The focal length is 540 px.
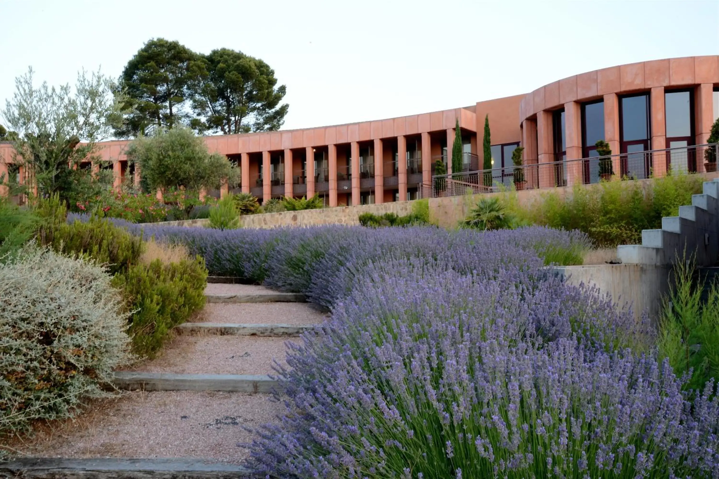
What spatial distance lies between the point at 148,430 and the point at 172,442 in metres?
0.24

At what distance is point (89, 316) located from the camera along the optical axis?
9.61ft

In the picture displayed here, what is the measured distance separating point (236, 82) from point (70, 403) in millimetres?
38468

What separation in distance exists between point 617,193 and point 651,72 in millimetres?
10815

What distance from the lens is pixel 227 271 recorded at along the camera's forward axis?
7871 mm

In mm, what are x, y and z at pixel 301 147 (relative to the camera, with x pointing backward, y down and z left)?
(-32062, -5447, 3407)

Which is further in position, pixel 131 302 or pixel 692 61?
pixel 692 61

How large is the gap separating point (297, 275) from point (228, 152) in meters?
28.6

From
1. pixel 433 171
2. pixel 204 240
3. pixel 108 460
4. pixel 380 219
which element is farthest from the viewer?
pixel 433 171

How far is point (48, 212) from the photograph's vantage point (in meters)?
5.04

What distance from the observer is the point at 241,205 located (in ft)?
66.8

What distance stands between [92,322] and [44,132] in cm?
1180

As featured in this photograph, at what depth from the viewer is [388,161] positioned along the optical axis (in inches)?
1249

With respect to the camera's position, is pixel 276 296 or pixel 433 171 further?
pixel 433 171

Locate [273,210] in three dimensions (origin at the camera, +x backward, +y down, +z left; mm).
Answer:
(-21500, -1164, 3425)

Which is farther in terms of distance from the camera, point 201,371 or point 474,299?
point 201,371

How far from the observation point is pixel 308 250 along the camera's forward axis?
6457 millimetres

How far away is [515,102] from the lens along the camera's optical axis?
87.9 feet

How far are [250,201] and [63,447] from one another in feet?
61.8

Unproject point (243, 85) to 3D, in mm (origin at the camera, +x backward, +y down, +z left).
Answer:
(-39688, -11285, 8461)

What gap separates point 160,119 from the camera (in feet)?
127

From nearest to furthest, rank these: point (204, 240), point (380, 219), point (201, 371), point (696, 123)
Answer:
point (201, 371)
point (204, 240)
point (380, 219)
point (696, 123)

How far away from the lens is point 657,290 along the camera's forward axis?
6.96 m
